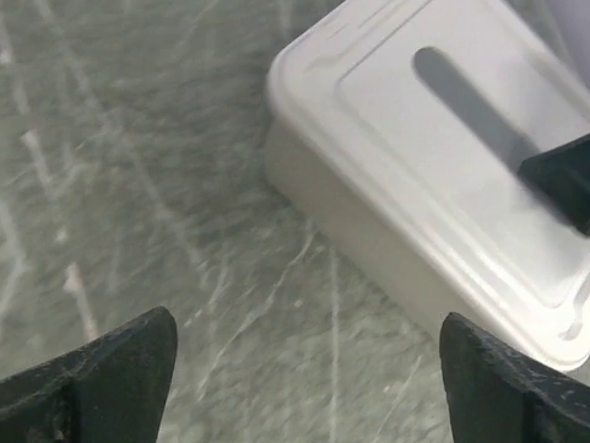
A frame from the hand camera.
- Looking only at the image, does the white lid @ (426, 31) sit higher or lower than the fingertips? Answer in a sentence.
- In the image, the white lid @ (426, 31) appears higher than the fingertips.
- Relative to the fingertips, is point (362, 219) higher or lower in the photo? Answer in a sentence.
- Point (362, 219) is higher in the photo.
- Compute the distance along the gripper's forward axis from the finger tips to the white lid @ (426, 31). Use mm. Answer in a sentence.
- The along-axis distance from the fingertips to the white lid works out to 282mm.
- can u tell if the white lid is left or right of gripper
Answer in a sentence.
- To bring the tool in line with the white lid, nudge it right.
